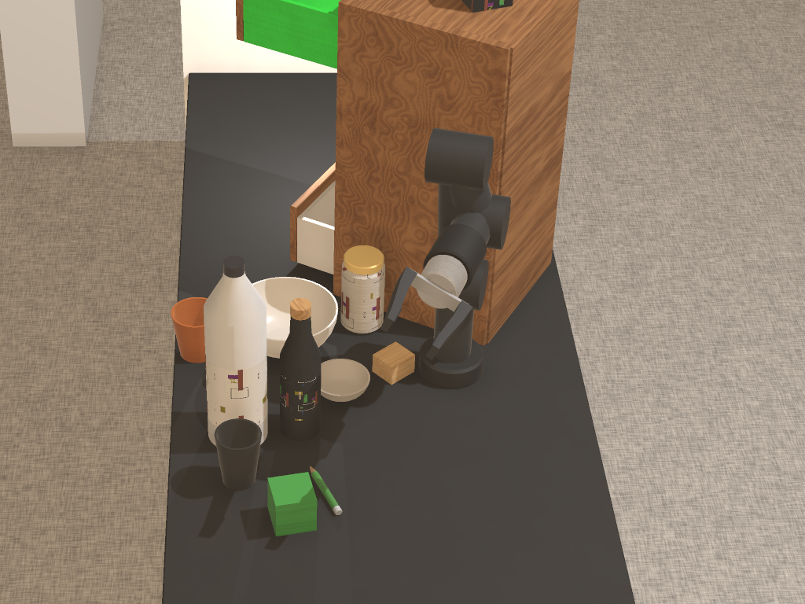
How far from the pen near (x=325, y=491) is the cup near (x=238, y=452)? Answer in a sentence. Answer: Between the cup near (x=238, y=452) and the pen near (x=325, y=491), the distance is 0.14 m.
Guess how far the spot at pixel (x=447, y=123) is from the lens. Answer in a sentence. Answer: The estimated depth of the spot at pixel (x=447, y=123) from the camera is 2.65 m.
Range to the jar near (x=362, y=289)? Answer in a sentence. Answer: The jar near (x=362, y=289) has a depth from the camera of 2.80 m.
